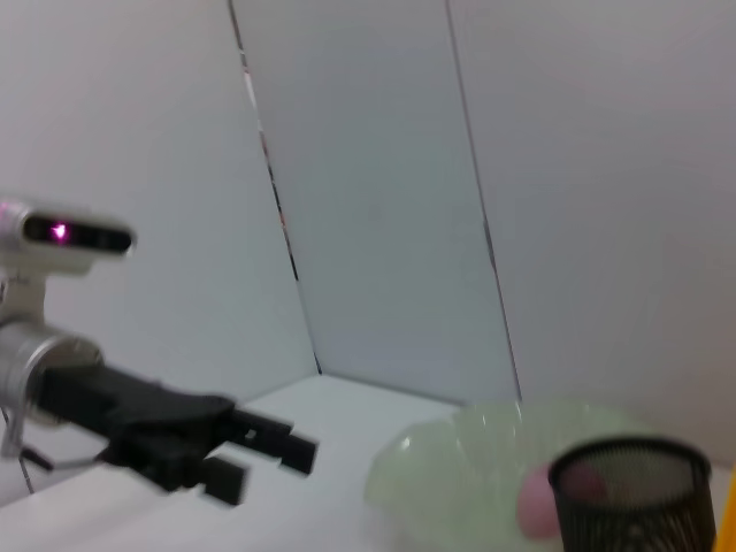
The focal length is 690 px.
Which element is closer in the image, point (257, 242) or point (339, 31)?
point (339, 31)

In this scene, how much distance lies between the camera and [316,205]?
91.7 centimetres

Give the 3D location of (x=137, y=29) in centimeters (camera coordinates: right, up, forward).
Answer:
(-30.2, 31.5, 89.1)

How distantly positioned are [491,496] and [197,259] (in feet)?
1.758

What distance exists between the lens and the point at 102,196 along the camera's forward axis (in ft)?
2.864

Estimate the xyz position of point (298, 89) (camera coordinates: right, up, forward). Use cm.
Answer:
(-9.7, 23.6, 87.5)

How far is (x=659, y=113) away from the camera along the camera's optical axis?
50.6 cm

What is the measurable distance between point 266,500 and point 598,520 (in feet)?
1.331

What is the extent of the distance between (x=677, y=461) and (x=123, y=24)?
0.807 m

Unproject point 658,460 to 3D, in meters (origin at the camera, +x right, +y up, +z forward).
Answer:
(0.161, -0.104, 0.400)

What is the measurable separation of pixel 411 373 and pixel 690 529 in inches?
20.88

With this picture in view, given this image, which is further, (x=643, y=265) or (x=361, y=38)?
(x=361, y=38)

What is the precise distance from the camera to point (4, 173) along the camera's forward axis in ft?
2.677

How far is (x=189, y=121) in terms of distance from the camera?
928mm

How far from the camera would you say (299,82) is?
869 mm

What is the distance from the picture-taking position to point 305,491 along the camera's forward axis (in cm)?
67.5

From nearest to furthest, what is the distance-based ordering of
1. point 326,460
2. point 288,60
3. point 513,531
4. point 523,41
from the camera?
point 513,531, point 523,41, point 326,460, point 288,60

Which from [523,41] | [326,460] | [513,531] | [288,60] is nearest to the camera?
[513,531]

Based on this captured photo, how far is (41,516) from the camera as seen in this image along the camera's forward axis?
75.7cm

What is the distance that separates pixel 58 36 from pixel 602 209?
0.670m

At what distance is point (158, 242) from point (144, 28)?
272 millimetres

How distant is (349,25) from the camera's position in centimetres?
76.0
